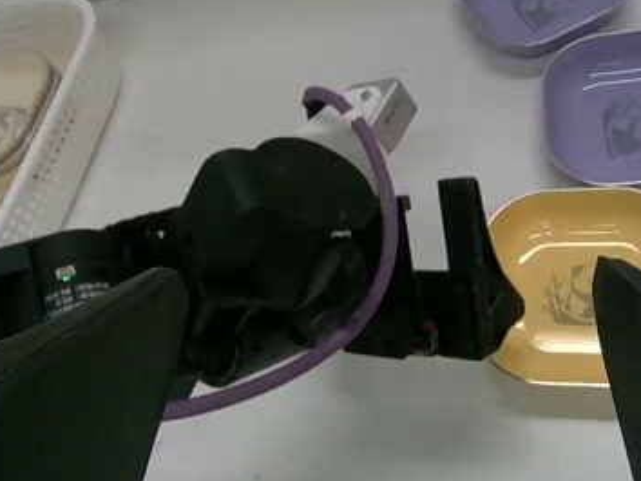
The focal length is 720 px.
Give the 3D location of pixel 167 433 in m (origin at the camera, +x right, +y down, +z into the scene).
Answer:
(-0.113, 0.144, 0.569)

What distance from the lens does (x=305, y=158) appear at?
1.009 feet

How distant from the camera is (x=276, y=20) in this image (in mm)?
742

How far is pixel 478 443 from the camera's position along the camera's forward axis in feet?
1.56

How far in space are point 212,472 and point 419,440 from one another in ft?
0.51

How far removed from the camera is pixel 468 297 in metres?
0.38

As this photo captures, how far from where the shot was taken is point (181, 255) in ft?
1.01

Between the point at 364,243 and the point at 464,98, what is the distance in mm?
325

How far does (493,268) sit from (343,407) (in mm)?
177

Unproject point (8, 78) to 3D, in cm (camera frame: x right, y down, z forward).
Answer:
(-33.4, -17.6, 80.3)

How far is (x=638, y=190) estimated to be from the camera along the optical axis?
475 millimetres

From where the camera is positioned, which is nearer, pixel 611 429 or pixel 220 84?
pixel 611 429

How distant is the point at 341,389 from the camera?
53.1 cm

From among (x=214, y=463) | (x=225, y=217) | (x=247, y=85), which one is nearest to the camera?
(x=225, y=217)

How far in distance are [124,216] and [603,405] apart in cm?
45.3

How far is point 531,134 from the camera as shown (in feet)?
1.86

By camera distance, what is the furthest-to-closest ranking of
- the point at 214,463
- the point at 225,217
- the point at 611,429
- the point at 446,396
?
the point at 214,463, the point at 446,396, the point at 611,429, the point at 225,217

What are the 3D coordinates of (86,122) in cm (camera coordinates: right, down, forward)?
(-22.4, -11.6, 71.6)

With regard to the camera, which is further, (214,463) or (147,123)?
(147,123)

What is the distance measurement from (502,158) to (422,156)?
0.225ft

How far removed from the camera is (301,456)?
52.0cm

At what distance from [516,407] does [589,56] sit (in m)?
0.29

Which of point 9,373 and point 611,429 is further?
point 611,429
